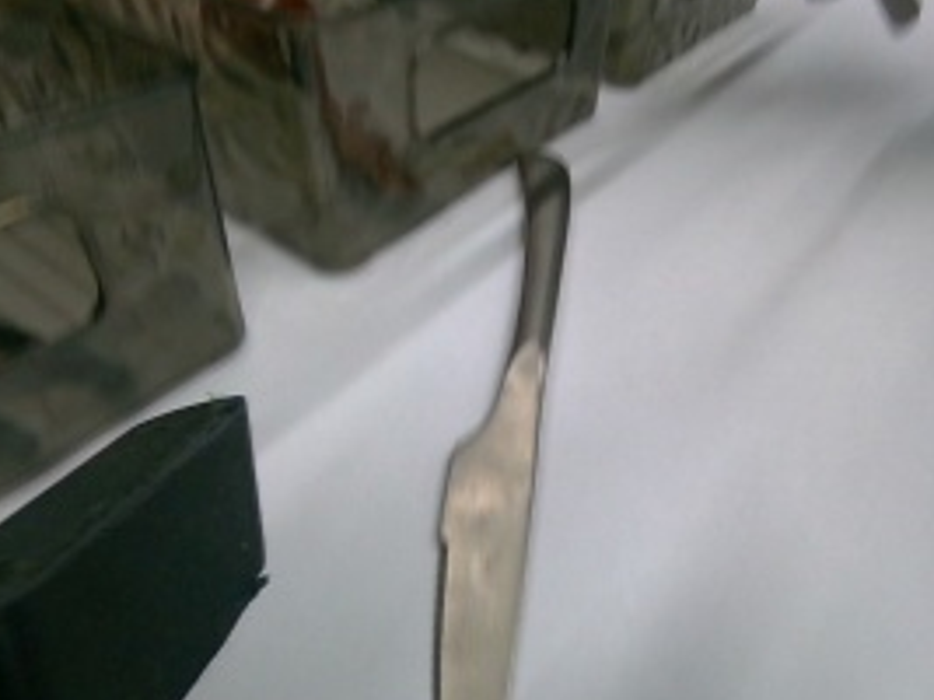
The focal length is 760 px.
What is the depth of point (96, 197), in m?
0.152
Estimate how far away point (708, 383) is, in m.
0.216
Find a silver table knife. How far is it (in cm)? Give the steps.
Position in the image: (494, 533)
Edge pixels: (448, 467), (534, 477)
Size in pixels = sqrt((534 - 448)^2 + (477 - 467)^2) = 87 px
True size: about 2.1 cm
Depth = focal length * true size / size in pixels = 760 * 2.1 / 87 = 18.3 cm
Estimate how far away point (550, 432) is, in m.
0.198
